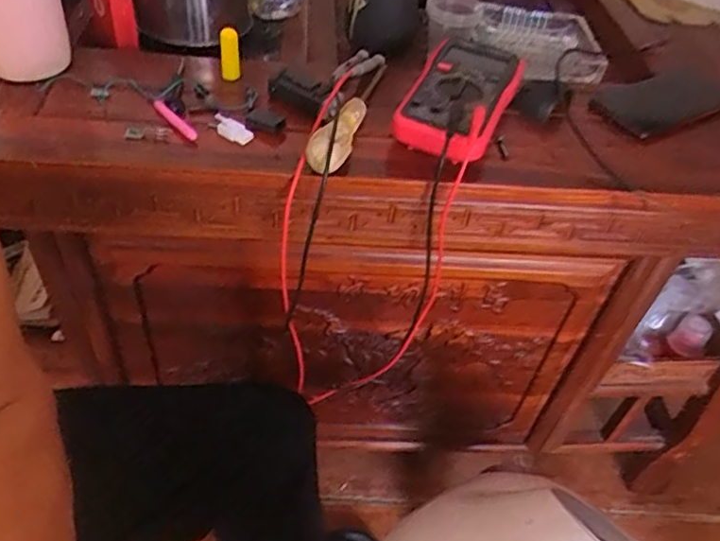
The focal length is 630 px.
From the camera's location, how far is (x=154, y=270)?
27.12 inches

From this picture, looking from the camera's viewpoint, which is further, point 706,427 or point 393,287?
point 706,427

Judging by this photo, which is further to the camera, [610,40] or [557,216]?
[610,40]

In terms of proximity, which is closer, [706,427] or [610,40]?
[610,40]

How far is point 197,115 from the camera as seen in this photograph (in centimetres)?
56.9

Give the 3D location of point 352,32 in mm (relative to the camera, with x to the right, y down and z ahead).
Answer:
(-8, -281, 743)

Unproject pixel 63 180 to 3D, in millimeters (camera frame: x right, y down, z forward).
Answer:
(-255, -78, 538)

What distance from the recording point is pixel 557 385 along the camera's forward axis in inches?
36.16

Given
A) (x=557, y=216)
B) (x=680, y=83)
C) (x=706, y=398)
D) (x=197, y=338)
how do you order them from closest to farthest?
(x=557, y=216) → (x=680, y=83) → (x=197, y=338) → (x=706, y=398)

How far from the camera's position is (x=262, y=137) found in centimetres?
56.8

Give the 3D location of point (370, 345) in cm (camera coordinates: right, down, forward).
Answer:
(1.4, 9.7, 80.8)

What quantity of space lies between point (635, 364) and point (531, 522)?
16.62 inches

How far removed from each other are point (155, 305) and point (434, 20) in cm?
46.5

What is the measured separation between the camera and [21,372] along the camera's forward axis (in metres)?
0.29

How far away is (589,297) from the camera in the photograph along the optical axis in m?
0.76

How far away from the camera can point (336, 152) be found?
1.662 feet

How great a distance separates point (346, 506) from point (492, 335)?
1.513 feet

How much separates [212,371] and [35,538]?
24.03 inches

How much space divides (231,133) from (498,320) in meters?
0.42

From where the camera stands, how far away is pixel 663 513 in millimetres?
1097

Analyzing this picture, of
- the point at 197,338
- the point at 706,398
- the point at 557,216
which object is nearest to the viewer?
the point at 557,216

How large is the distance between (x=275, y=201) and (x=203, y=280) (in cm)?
19.2

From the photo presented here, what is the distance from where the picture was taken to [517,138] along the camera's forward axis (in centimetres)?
60.6
